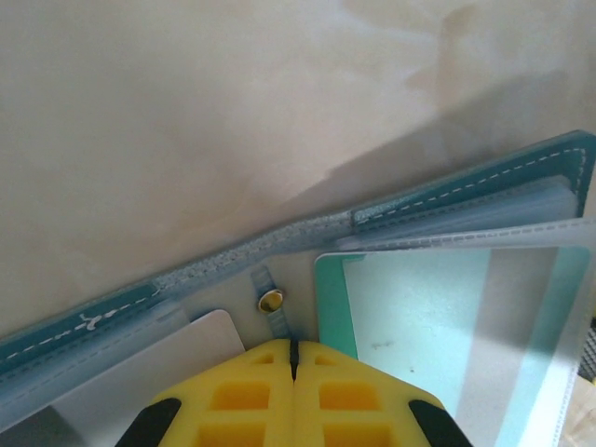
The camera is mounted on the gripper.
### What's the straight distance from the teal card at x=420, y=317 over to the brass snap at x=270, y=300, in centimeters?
3.6 cm.

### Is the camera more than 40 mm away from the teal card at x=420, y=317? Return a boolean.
True

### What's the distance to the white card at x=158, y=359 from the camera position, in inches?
3.1 in.

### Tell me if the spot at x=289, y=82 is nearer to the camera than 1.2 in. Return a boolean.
False

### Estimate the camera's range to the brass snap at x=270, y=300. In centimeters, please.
8.4 cm.

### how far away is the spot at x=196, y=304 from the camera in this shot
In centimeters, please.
7.8 cm.

